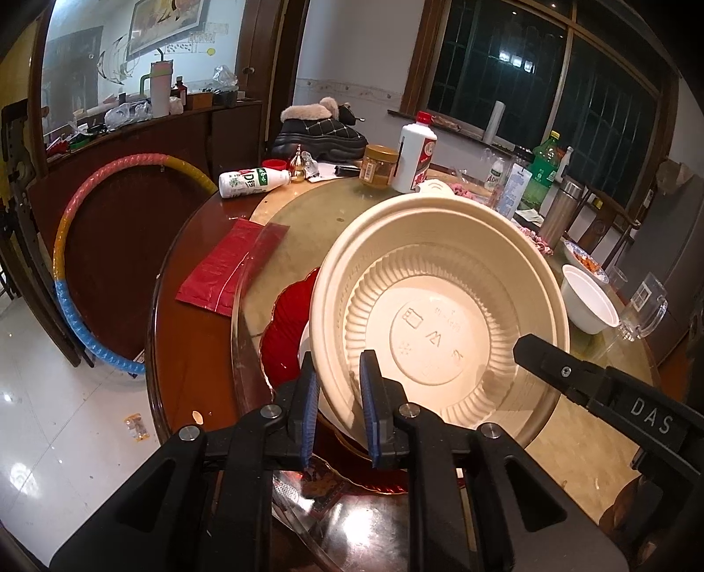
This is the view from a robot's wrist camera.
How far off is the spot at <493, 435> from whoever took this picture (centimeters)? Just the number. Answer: 6.0
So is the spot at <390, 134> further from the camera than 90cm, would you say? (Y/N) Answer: Y
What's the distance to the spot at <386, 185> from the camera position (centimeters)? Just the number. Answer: 53.4
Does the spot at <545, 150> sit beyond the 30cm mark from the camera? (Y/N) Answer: Y
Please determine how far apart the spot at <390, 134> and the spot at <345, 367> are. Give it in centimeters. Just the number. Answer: 181.4
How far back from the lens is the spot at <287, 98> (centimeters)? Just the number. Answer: 141.3
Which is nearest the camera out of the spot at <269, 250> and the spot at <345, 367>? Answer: spot at <345, 367>
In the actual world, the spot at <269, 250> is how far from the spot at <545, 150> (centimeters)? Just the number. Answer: 87.2
